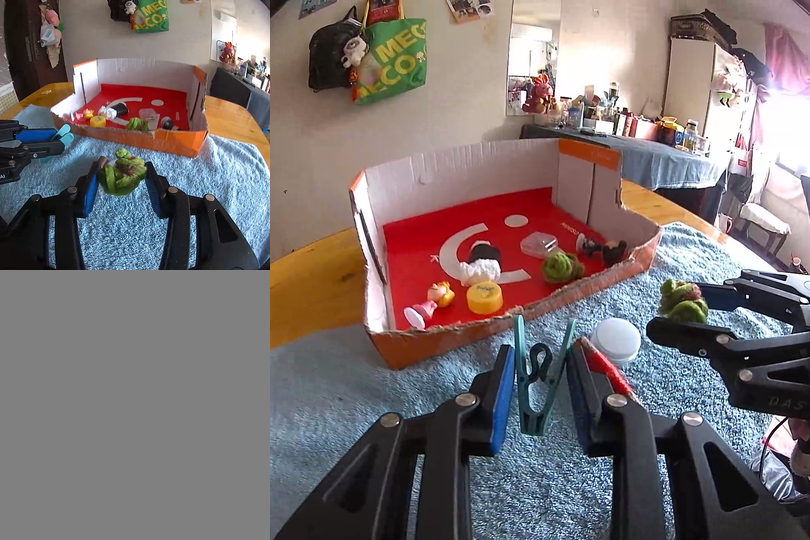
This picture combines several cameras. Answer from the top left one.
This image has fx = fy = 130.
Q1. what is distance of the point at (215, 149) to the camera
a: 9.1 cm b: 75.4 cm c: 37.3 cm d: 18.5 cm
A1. d: 18.5 cm

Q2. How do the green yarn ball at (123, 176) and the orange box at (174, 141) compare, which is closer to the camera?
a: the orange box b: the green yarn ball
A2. b: the green yarn ball

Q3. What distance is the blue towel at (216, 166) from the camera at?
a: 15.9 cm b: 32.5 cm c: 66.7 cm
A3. a: 15.9 cm

